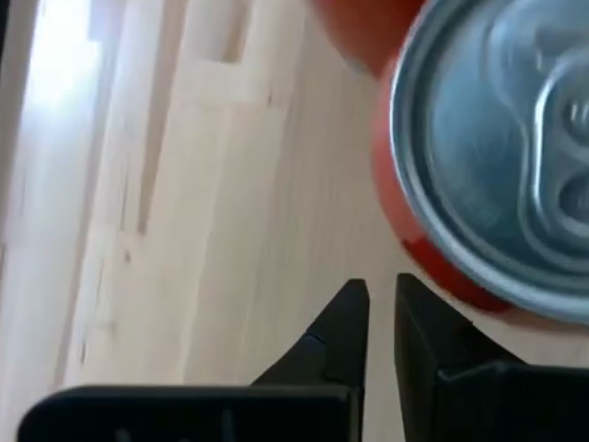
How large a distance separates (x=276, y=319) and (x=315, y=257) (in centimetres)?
3.5

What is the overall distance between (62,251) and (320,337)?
0.907 ft

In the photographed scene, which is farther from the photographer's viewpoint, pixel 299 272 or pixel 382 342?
pixel 299 272

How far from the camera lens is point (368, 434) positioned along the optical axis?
0.185 m

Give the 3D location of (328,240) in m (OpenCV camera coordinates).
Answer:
(0.016, 0.009, 0.191)

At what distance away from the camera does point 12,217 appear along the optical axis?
31.2 cm

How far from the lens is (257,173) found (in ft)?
0.822

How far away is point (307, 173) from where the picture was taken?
0.194 metres

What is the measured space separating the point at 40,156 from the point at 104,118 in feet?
0.190

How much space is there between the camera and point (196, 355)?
0.865ft

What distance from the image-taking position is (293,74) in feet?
0.800

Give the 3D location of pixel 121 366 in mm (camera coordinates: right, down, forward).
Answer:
(-110, 93, 282)

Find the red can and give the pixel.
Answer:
(431, 255)

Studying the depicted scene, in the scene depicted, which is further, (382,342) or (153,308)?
(153,308)

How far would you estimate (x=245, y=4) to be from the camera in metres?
0.254

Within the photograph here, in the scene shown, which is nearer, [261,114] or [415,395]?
[415,395]

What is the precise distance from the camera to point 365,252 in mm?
186

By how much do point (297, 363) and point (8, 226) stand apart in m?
0.321
